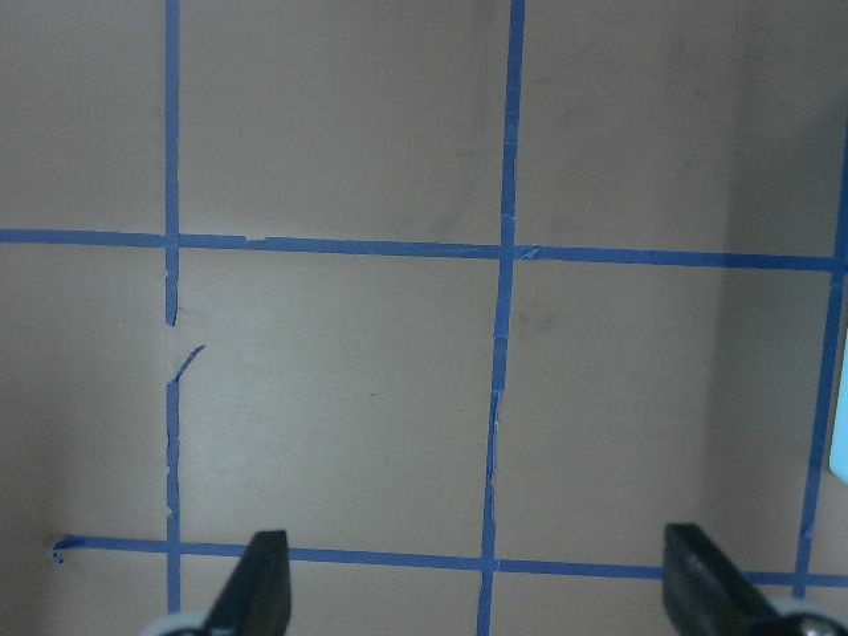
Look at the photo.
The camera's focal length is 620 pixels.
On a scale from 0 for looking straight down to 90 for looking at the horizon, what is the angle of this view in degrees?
8
